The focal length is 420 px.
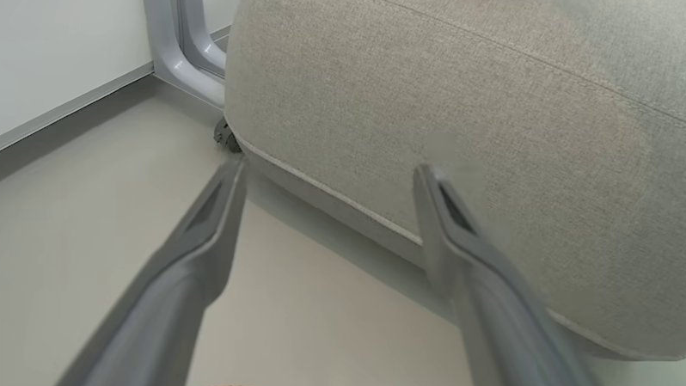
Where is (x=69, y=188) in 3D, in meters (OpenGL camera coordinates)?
(-0.393, 0.007, -0.574)

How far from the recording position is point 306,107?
0.443 m

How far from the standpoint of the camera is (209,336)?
475 millimetres

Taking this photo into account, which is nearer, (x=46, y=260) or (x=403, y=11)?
(x=403, y=11)

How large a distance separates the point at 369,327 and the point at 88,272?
1.159 ft

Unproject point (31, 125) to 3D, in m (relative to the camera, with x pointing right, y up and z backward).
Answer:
(-0.438, 0.096, -0.553)

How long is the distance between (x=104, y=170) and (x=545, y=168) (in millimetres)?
589

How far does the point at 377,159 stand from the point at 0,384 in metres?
0.449

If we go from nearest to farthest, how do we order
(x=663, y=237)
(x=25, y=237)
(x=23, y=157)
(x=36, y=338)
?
(x=663, y=237), (x=36, y=338), (x=25, y=237), (x=23, y=157)

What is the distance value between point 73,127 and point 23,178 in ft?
0.404

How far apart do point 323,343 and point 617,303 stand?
303 mm

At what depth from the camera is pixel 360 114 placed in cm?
41.5

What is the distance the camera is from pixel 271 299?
0.523 meters

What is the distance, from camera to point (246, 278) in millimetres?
535

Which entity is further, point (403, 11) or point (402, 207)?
point (402, 207)

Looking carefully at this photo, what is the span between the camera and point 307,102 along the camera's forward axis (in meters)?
0.439

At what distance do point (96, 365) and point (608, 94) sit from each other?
38.1cm

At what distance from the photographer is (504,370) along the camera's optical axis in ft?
0.233

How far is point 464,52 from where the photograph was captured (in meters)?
0.360

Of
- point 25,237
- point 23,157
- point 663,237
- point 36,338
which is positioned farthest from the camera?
point 23,157

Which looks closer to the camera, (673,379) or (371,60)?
(371,60)

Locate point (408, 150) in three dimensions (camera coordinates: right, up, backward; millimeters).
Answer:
(64, 42, -408)

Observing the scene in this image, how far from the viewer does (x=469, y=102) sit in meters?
0.364
